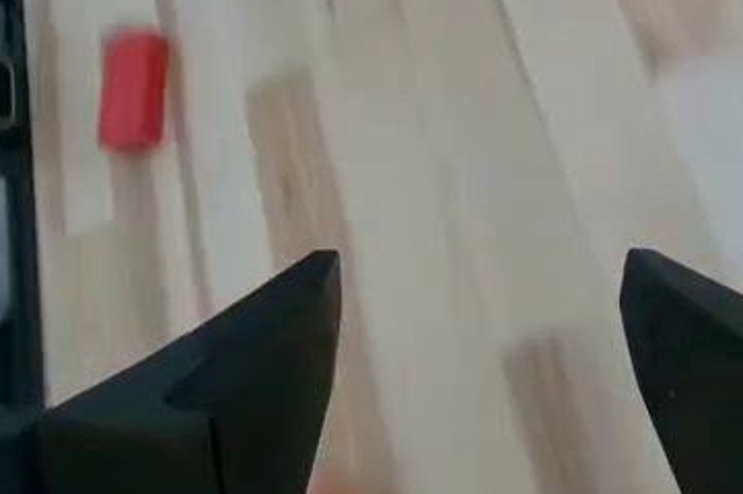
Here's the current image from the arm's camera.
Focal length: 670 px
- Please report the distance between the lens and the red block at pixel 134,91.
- ~33.4 cm
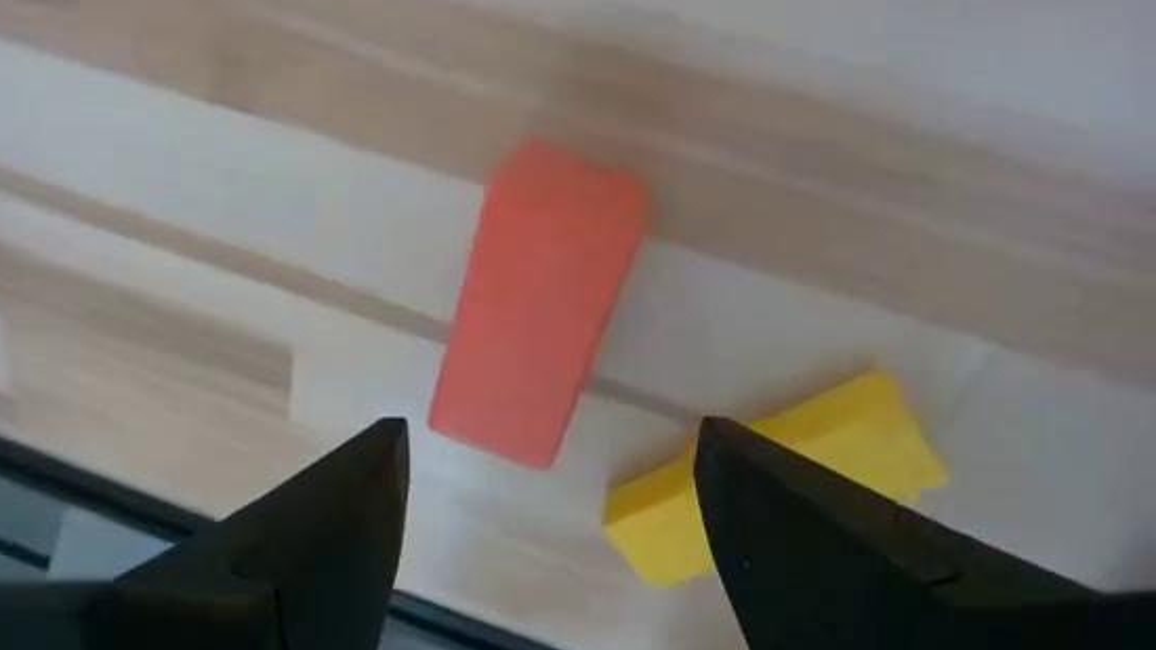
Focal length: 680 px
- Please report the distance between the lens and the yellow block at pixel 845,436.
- ~15.5 cm
